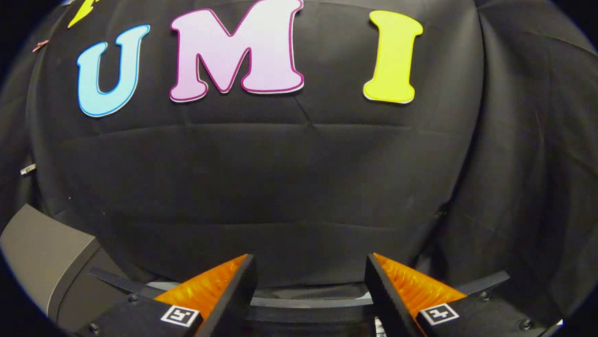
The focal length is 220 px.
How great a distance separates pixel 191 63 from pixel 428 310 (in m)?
0.654

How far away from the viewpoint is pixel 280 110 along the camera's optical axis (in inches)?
21.29

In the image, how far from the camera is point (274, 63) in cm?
48.9

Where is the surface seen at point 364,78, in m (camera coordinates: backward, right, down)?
(-0.510, 0.163, -0.264)

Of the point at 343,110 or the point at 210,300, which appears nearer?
the point at 210,300

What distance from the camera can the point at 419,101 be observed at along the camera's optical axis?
0.532 m

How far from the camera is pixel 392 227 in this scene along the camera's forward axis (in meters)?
0.700

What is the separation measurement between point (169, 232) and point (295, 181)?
51.9 centimetres

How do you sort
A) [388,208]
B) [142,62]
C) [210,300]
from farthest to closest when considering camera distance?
[388,208]
[142,62]
[210,300]

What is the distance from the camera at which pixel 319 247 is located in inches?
28.49

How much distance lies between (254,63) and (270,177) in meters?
0.349

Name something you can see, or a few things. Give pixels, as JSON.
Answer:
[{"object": "washing machine", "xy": [307, 314]}]

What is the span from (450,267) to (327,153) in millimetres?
706

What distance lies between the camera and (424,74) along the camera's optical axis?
0.500 m

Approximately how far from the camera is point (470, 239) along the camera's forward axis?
1.867 feet

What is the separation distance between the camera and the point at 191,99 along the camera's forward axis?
51.5 centimetres

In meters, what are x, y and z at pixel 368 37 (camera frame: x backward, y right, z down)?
(-0.460, 0.172, -0.390)

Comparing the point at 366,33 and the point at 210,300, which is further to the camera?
the point at 366,33
